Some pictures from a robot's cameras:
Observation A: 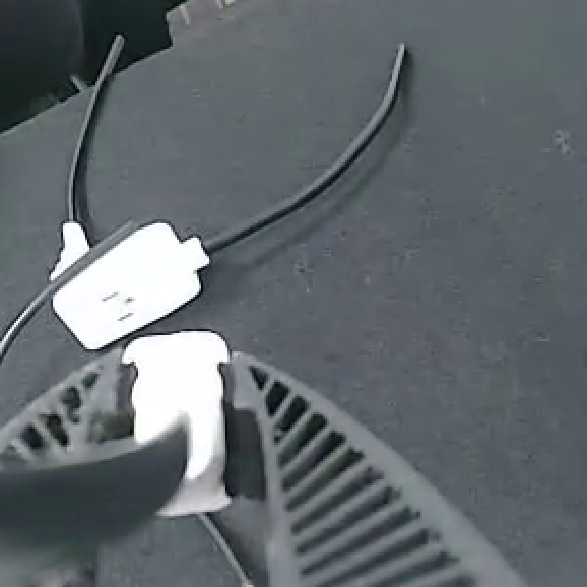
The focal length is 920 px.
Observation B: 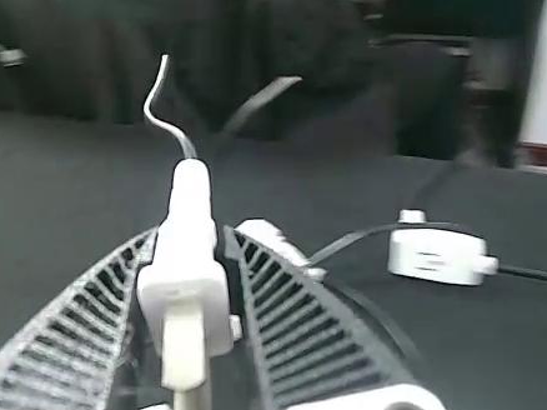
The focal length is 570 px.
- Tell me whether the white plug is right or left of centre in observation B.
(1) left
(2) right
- 2
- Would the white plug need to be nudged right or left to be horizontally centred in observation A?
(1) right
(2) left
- 1
